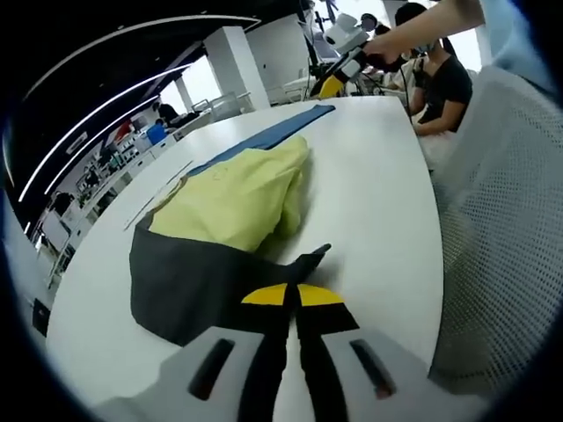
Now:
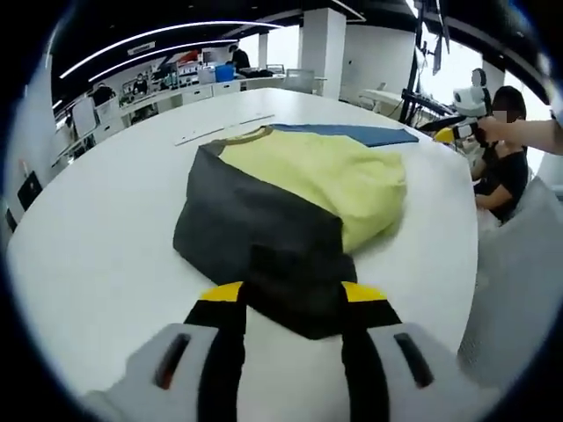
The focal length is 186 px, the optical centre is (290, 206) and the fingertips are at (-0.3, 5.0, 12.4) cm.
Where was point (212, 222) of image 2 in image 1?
[149, 289]
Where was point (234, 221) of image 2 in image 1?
[159, 283]
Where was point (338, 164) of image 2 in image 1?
[232, 186]
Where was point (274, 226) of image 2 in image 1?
[176, 275]
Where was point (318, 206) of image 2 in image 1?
[202, 242]
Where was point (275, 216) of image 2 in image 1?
[177, 266]
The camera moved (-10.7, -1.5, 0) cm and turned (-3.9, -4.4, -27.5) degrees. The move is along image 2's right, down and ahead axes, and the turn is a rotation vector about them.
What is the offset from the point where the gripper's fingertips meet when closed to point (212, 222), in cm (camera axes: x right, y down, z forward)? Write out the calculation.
In image 1: (149, 289)
Lens distortion: too large to triangulate
Depth ≈ 17.2 cm
Right of the camera ≈ -7.7 cm
Down from the camera ≈ 1.6 cm
From the fingertips = (right, down, depth) - fingertips = (-7.7, 1.6, 17.2) - (-0.3, 5.0, 12.4) = (-7.4, -3.4, 4.8) cm
Is that point where the fingertips would close? no
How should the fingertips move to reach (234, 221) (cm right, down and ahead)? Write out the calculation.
In image 1: (159, 283)
Lens distortion: too large to triangulate
Depth ≈ 17.0 cm
Right of the camera ≈ -5.3 cm
Down from the camera ≈ 1.5 cm
From the fingertips = (right, down, depth) - fingertips = (-5.3, 1.5, 17.0) - (-0.3, 5.0, 12.4) = (-5.0, -3.5, 4.6) cm
Is that point where the fingertips would close? no
